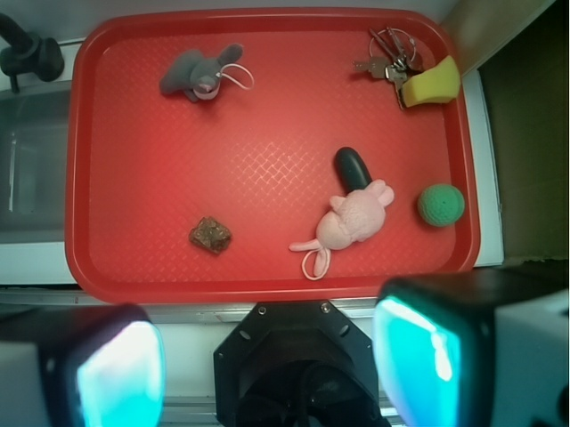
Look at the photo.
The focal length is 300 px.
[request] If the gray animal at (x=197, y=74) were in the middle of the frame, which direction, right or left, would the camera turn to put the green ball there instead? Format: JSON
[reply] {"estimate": "right"}
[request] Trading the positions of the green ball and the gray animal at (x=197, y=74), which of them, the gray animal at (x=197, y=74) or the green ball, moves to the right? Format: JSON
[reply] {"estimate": "the gray animal"}
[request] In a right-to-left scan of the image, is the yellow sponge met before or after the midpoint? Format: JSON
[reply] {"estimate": "before"}
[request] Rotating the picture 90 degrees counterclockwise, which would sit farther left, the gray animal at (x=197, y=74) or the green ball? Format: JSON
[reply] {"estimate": "the gray animal"}
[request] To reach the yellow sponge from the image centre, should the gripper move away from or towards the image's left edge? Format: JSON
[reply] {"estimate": "away from"}
